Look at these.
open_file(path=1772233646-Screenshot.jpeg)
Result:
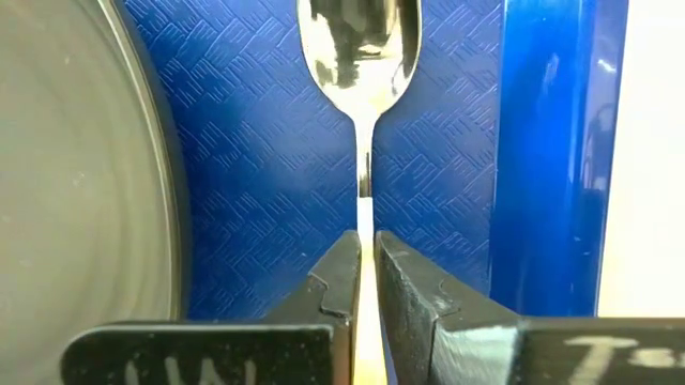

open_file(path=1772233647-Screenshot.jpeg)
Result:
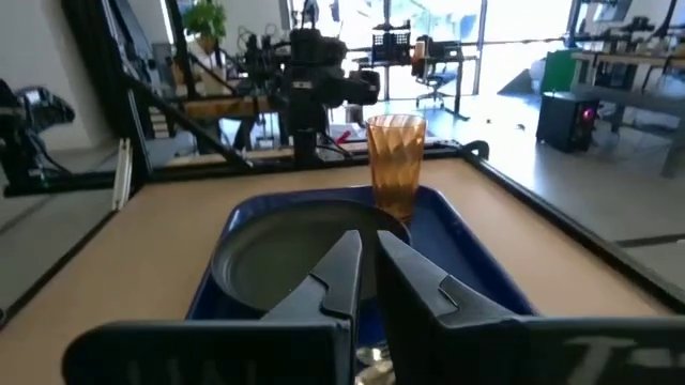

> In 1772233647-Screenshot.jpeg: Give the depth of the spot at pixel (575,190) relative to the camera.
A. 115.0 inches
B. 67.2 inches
A
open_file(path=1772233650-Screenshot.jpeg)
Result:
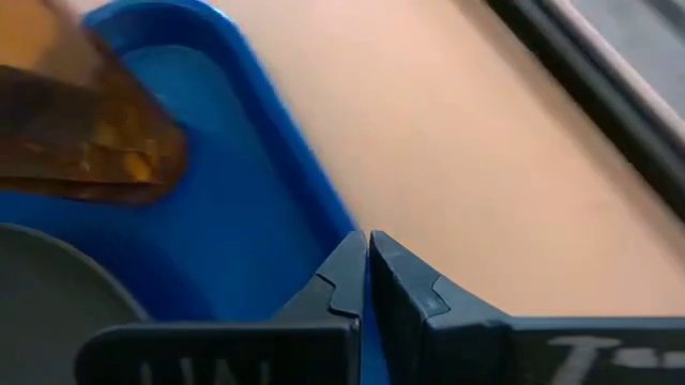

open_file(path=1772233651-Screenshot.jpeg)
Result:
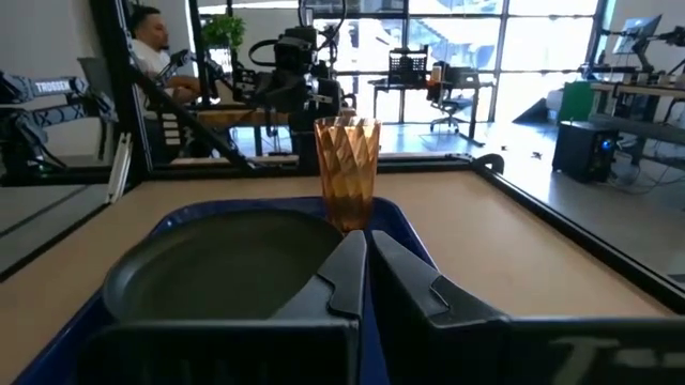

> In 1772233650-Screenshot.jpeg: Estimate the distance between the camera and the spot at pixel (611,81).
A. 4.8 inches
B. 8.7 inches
B
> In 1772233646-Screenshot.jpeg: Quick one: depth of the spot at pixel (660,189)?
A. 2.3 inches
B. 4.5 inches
B
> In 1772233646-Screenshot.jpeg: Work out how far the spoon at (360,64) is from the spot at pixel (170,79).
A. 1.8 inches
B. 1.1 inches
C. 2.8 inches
C
